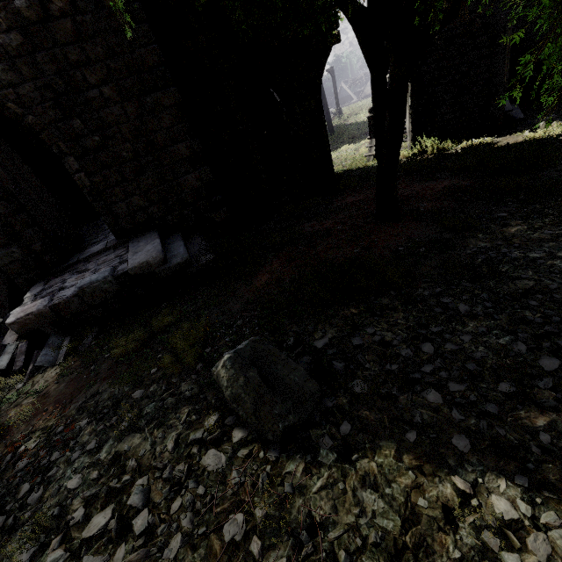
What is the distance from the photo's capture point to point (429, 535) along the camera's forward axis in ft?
6.58

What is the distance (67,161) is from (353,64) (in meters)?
67.7

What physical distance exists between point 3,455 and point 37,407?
0.75m

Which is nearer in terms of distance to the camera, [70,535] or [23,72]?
[70,535]

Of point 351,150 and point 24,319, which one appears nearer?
point 24,319

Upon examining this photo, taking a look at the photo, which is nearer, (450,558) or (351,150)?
(450,558)

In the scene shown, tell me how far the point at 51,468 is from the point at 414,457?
166 inches

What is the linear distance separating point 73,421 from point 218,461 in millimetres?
2681

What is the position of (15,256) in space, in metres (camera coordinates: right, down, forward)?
(-6.95, -0.63, 7.35)

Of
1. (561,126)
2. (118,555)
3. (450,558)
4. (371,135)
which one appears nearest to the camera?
(450,558)

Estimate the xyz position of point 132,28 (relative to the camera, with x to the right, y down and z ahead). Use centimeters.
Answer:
(-344, -584, 650)

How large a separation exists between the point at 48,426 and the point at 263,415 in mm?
3648

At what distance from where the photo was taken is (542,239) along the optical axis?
4.61 metres

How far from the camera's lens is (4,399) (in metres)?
5.06

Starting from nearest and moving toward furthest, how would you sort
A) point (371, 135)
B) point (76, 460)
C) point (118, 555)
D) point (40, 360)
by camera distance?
point (118, 555)
point (76, 460)
point (40, 360)
point (371, 135)

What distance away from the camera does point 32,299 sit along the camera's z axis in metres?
6.62

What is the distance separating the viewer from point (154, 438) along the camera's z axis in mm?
3400

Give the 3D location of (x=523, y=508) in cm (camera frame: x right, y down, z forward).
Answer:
(171, 161, 198)

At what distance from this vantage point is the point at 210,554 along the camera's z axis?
2262 millimetres

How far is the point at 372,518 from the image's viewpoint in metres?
2.17

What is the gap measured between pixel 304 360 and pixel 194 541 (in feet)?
6.75

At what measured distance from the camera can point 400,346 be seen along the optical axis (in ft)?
11.5

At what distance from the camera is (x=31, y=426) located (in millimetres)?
4281
